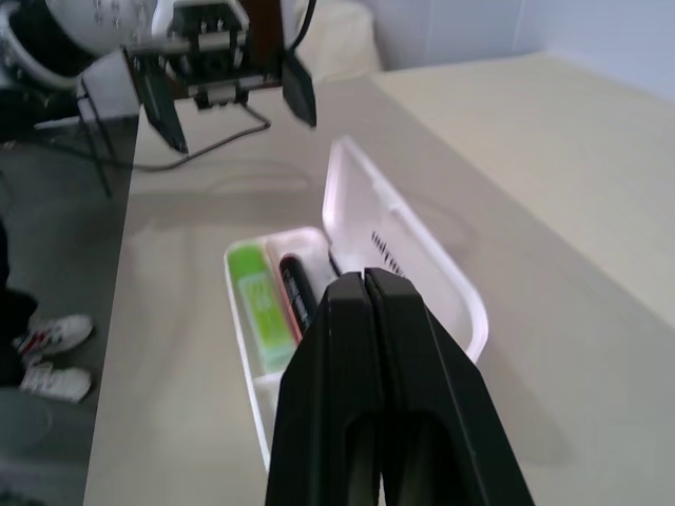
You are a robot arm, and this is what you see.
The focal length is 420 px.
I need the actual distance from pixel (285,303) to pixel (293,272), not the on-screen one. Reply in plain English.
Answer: Between pixel (285,303) and pixel (293,272), the distance is 1.1 in.
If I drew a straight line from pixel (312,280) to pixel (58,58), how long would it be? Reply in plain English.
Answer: From pixel (312,280) to pixel (58,58) it is 10.5 in.
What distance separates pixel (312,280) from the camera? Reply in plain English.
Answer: From where the picture was taken, pixel (312,280) is about 12.4 in away.
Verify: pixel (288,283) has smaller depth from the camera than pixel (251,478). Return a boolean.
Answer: false
